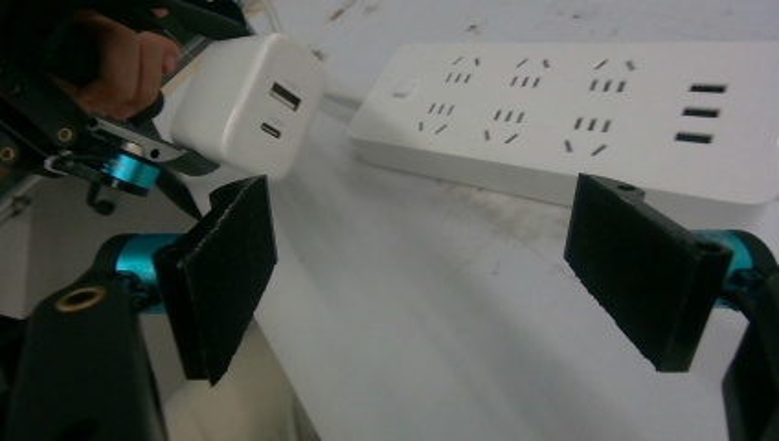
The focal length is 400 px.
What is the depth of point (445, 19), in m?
0.332
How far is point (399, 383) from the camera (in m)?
0.197
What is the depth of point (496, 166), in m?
0.205
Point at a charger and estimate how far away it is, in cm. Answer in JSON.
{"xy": [248, 101], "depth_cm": 12.9}
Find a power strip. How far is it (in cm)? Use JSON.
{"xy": [561, 114], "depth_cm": 20.1}
